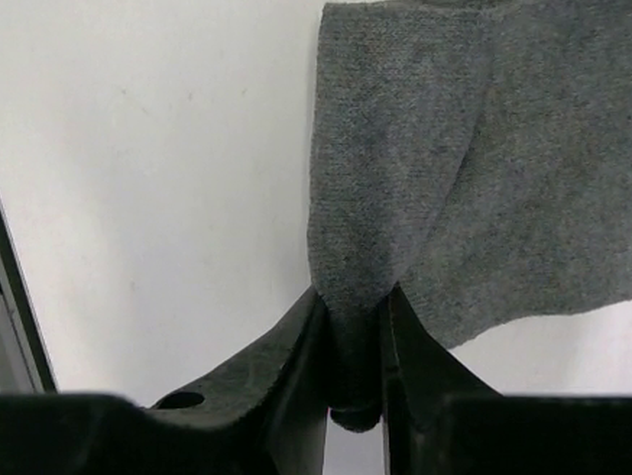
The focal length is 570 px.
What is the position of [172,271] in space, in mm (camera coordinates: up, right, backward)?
(-9, -39, -161)

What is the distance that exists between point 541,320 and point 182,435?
5.57 inches

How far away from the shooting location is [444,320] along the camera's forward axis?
15.4 centimetres

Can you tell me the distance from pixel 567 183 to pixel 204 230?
0.096 meters

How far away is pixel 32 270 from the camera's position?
16.2 centimetres

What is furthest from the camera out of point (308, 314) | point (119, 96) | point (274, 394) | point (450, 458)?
point (119, 96)

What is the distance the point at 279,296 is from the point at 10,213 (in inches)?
2.88

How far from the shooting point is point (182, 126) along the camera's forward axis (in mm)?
144

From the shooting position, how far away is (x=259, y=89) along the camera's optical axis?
0.458 ft

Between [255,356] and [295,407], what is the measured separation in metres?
0.015

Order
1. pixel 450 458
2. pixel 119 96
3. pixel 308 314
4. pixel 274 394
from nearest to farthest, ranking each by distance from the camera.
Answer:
pixel 450 458, pixel 274 394, pixel 308 314, pixel 119 96

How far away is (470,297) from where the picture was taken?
153 millimetres

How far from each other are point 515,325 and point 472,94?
72 mm

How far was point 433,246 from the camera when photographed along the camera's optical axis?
0.146 m

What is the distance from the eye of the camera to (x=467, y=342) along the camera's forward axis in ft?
0.547

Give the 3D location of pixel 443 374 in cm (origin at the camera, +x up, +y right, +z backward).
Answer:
(-2.1, 1.9, -8.5)

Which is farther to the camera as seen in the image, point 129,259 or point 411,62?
point 129,259

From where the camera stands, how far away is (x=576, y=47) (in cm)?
12.8

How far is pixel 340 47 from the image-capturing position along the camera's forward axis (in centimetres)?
13.0

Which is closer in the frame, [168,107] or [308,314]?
[308,314]

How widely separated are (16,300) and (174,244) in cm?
4.8

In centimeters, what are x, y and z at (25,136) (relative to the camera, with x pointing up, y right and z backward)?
(2.5, -7.2, -14.7)

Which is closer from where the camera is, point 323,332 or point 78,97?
point 323,332
